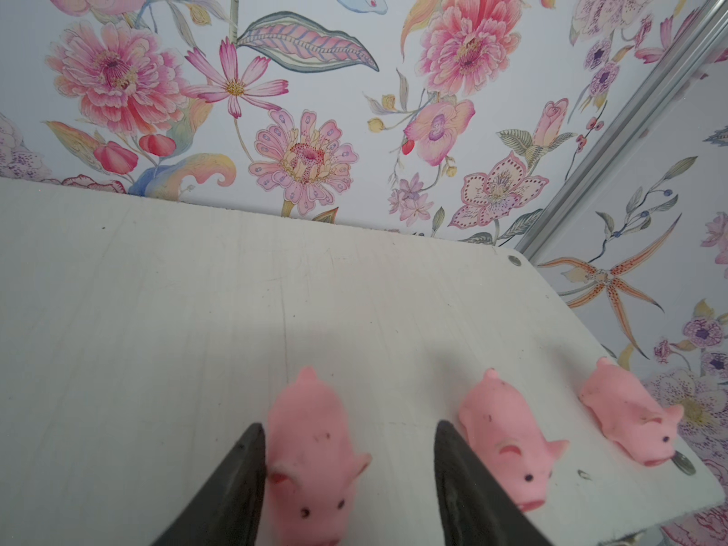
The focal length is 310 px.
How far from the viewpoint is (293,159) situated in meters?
0.428

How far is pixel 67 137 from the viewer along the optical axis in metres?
0.334

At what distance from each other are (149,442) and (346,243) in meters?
0.155

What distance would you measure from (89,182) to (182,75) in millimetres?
183

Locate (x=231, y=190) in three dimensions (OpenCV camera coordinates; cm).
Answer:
(-19.2, -11.2, 43.3)

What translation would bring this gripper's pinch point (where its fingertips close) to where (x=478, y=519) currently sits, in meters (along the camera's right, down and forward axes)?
(0.029, 0.000, -0.028)

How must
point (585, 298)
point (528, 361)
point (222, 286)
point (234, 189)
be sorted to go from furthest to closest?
point (585, 298)
point (234, 189)
point (528, 361)
point (222, 286)

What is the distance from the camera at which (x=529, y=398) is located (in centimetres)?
17.9

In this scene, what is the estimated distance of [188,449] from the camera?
107mm

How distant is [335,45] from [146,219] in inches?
11.59

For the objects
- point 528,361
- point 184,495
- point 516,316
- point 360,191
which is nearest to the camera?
point 184,495

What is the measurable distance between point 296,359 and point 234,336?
0.031 m

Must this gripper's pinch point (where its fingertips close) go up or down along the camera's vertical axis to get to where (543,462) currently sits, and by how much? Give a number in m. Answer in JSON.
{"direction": "down", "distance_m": 0.020}

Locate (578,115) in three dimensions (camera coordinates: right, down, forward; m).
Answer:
(0.335, -0.232, 0.491)

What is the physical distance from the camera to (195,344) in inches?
5.30

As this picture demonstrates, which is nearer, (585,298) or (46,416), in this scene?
(46,416)

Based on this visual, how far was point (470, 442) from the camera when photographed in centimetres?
14.1

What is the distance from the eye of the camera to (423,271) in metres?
0.233

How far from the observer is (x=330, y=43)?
0.347 metres

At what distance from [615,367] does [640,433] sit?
3.3 cm

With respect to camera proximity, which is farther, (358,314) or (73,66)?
(73,66)

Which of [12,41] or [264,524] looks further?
[12,41]

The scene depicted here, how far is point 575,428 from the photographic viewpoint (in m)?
0.175

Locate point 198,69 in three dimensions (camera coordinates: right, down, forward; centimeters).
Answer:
(-18.5, -21.2, 32.9)

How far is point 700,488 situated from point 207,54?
1.651 feet

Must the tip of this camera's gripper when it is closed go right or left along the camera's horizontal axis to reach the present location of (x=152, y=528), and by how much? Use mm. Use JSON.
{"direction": "left", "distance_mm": 59}

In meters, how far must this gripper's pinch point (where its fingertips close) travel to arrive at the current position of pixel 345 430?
0.014
